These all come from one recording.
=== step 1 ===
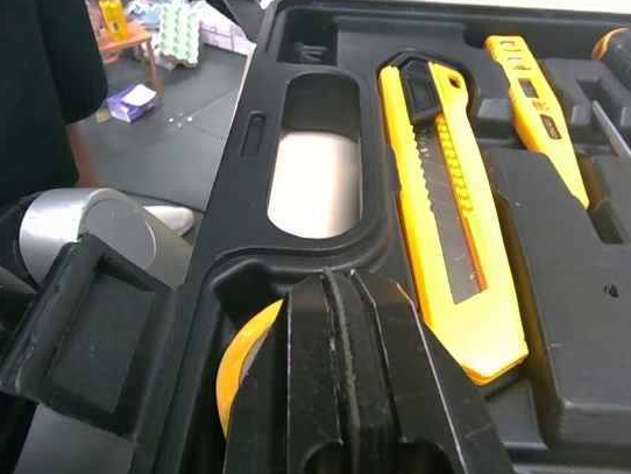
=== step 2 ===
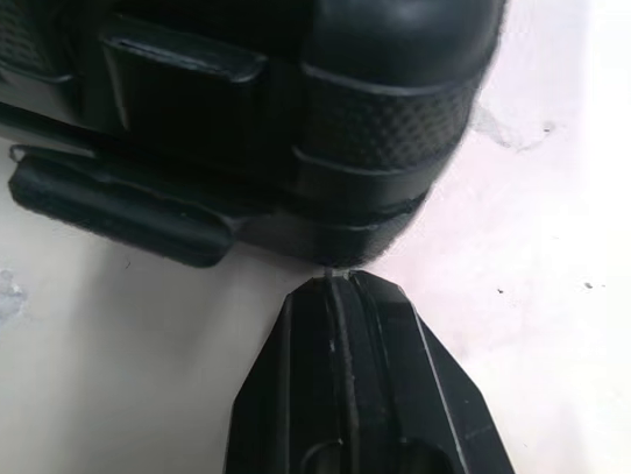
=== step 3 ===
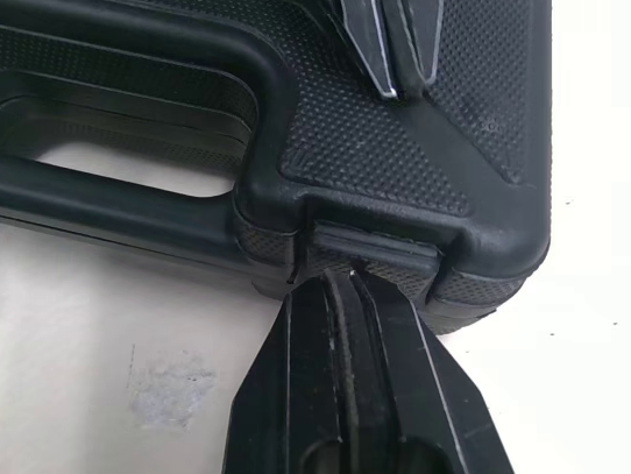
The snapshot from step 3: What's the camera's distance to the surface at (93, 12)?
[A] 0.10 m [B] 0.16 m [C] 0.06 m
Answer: [A] 0.10 m
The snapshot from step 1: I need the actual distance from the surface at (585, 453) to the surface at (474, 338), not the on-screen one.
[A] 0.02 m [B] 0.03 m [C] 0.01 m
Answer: [B] 0.03 m
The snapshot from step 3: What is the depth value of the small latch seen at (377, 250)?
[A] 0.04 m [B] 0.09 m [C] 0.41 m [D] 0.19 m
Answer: [B] 0.09 m
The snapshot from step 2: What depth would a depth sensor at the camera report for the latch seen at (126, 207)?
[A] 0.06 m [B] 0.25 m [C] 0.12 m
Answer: [A] 0.06 m
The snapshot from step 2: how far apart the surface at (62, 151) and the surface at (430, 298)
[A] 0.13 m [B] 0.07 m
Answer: [B] 0.07 m
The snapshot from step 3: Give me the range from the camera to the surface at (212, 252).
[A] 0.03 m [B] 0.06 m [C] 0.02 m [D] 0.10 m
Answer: [D] 0.10 m
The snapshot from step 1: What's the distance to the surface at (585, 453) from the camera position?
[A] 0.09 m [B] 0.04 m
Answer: [A] 0.09 m
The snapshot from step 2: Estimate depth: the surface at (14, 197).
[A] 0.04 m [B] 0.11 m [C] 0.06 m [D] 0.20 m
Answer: [C] 0.06 m
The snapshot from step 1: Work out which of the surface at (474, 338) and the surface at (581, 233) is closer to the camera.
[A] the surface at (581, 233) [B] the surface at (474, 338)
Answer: [B] the surface at (474, 338)
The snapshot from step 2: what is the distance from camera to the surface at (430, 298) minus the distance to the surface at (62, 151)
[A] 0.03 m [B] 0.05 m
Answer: [A] 0.03 m
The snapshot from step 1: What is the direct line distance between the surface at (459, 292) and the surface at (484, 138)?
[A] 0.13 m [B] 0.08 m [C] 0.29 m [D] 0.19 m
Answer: [B] 0.08 m
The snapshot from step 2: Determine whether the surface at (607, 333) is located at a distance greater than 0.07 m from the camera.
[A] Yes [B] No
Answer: [A] Yes
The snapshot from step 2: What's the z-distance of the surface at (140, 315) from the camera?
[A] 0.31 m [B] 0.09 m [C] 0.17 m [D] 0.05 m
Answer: [B] 0.09 m
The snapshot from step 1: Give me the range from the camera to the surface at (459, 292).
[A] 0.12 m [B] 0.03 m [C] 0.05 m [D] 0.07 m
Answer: [A] 0.12 m
